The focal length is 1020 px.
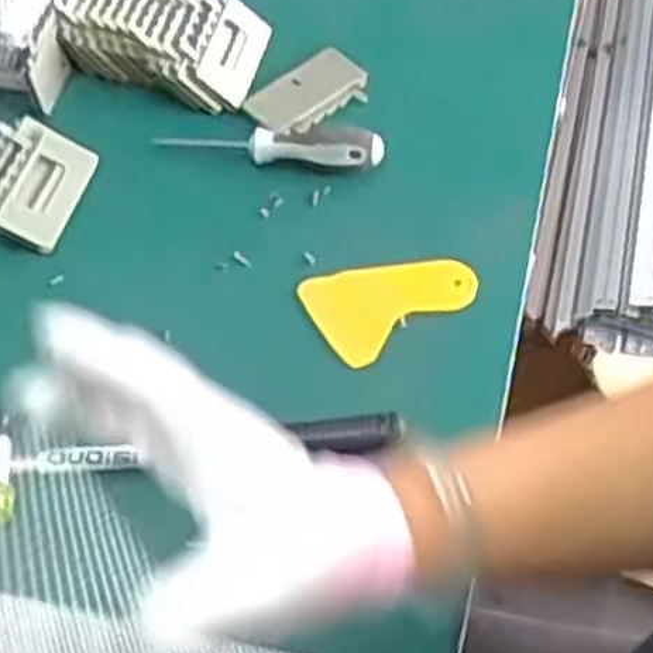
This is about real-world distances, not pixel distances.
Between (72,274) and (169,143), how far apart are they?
126 millimetres

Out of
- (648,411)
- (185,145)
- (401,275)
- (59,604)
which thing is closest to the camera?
(648,411)

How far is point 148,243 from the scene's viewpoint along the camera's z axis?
0.66 metres

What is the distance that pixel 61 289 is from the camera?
65.0 cm

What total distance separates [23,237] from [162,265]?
9.3cm

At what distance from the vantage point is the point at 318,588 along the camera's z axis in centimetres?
37.6

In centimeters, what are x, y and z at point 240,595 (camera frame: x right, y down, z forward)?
(-3.2, 9.9, 36.7)

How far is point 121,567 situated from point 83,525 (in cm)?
3.2

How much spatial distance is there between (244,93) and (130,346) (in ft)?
1.30

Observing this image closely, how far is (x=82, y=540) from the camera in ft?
1.76

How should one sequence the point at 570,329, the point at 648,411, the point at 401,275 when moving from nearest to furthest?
the point at 648,411 → the point at 401,275 → the point at 570,329

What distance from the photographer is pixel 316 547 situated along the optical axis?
38.0 centimetres

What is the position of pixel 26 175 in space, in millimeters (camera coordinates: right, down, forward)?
(-199, -100, 677)

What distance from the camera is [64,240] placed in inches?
26.28

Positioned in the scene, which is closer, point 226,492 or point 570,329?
point 226,492

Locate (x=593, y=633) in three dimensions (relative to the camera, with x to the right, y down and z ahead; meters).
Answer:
(0.180, 0.208, 0.683)

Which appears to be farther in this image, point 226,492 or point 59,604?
point 59,604

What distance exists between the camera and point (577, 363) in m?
0.93

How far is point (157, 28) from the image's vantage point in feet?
2.40

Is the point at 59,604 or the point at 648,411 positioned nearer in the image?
the point at 648,411

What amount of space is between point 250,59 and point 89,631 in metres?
0.43

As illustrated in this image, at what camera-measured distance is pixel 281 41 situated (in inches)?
30.29

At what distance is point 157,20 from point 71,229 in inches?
6.76
